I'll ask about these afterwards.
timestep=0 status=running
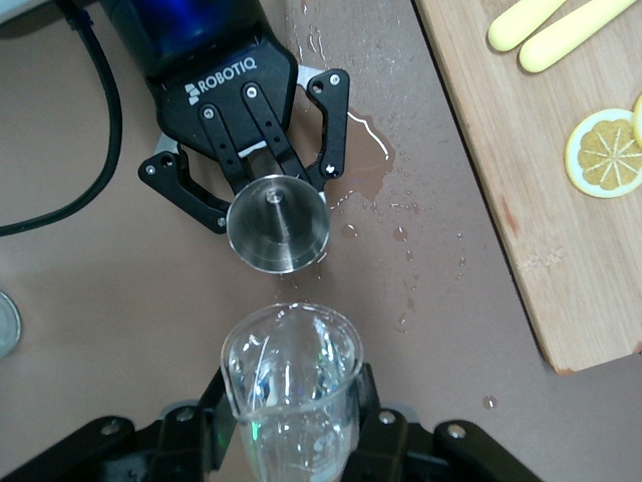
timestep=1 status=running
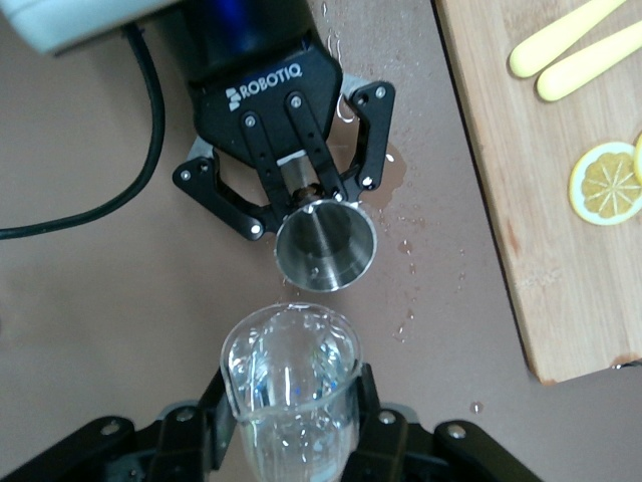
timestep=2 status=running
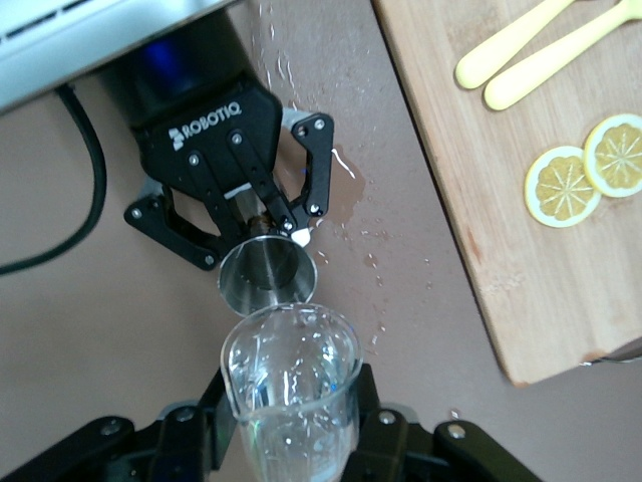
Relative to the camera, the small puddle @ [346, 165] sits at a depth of 0.295 metres.
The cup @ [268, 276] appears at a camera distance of 0.192 metres.
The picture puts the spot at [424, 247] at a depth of 0.310 metres.
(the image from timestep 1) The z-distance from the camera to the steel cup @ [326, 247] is 0.185 metres.
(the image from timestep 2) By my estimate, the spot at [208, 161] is 0.179 metres from the camera.
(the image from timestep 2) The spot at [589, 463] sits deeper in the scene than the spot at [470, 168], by 0.074 metres.
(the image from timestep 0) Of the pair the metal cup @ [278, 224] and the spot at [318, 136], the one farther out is the spot at [318, 136].
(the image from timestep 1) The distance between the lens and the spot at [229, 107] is 0.163 metres.
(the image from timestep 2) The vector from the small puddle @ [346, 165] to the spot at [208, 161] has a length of 0.138 metres.
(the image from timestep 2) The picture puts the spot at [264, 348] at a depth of 0.156 metres.
